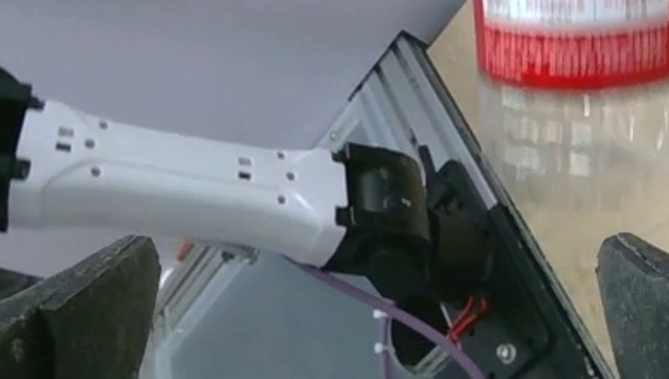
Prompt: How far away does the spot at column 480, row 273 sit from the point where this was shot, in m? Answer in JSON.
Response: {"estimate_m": 0.548}

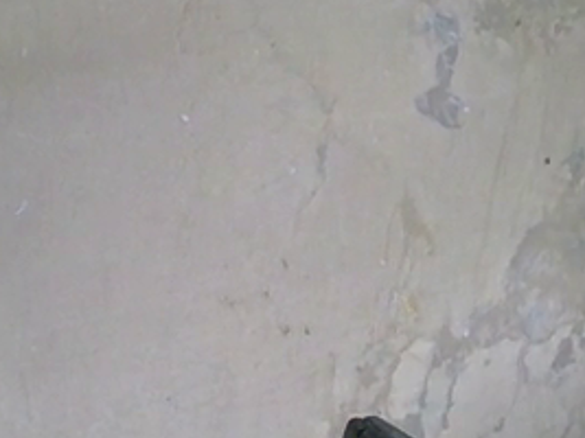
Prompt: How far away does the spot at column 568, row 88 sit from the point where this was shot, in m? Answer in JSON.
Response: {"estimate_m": 0.561}

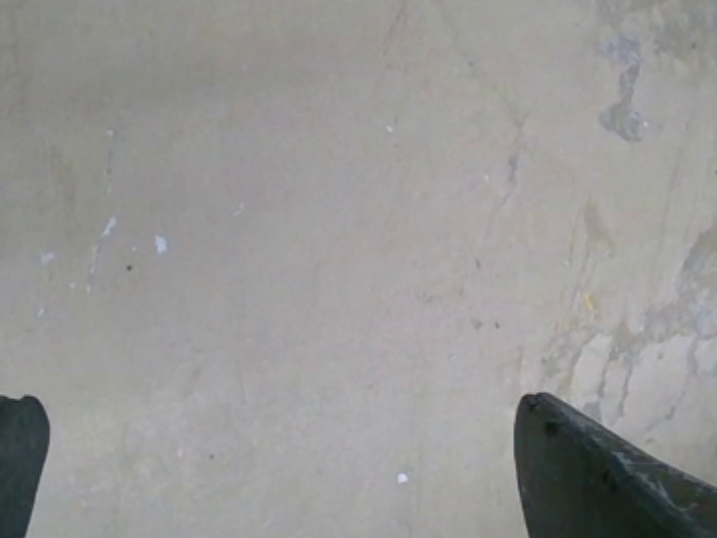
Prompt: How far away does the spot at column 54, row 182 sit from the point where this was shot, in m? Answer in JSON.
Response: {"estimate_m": 0.318}

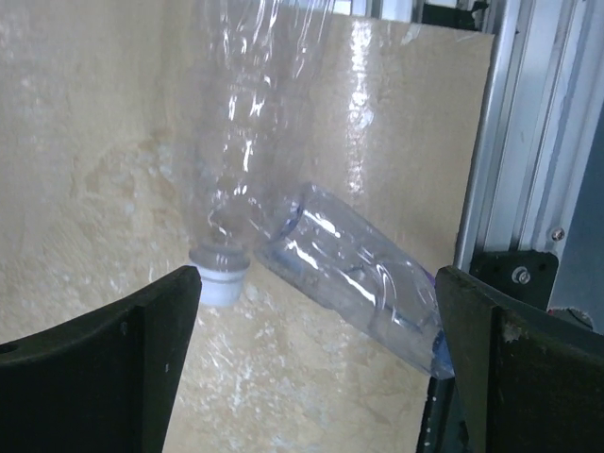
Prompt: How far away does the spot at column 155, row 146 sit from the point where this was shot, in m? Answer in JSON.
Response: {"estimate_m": 0.229}

